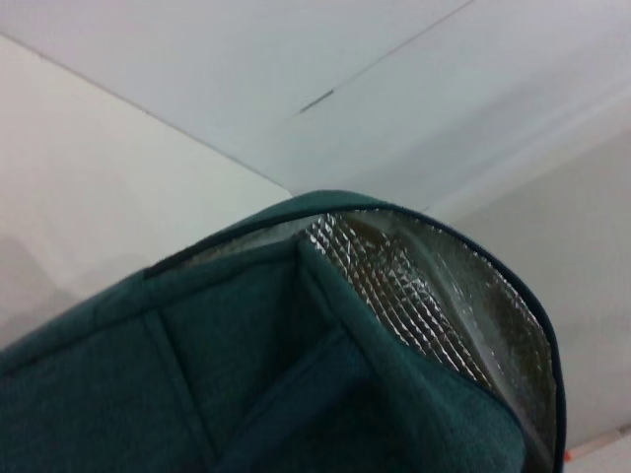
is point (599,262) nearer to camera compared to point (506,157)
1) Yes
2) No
2
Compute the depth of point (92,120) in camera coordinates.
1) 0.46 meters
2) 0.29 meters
1
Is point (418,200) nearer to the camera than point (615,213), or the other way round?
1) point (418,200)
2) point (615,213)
1
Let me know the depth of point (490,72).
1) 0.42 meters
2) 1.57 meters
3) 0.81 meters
3
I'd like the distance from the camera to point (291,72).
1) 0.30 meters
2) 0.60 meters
2
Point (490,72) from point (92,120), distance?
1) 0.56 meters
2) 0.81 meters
1
